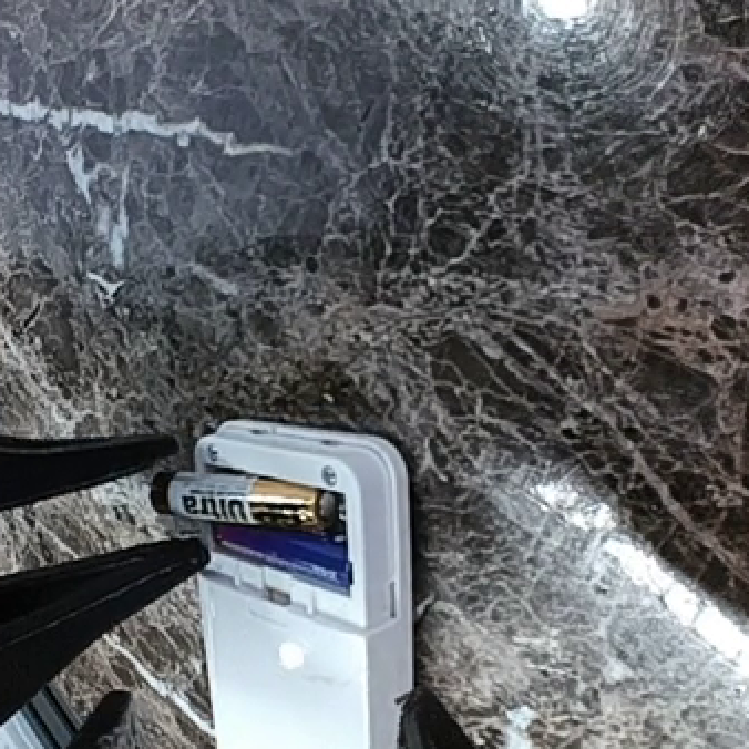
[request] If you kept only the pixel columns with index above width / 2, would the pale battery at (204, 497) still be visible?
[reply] no
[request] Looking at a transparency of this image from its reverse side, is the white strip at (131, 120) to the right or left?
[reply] right
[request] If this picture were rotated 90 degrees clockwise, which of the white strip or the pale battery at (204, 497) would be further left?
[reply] the pale battery
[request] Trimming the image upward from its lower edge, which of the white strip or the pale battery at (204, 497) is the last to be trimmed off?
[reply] the white strip
